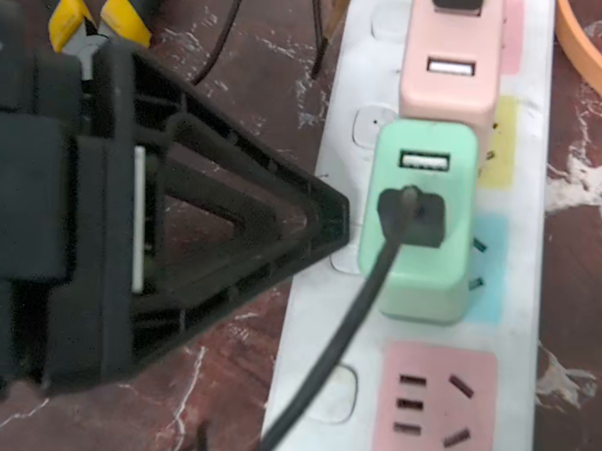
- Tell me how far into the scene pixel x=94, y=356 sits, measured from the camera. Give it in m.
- 0.110 metres
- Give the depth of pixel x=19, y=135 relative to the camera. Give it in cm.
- 10.2 centimetres
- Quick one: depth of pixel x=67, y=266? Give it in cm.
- 10.9 centimetres
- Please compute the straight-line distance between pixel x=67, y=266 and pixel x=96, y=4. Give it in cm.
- 19.5 centimetres
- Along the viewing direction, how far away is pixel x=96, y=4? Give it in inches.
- 10.5 inches
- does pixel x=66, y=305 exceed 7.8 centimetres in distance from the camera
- yep
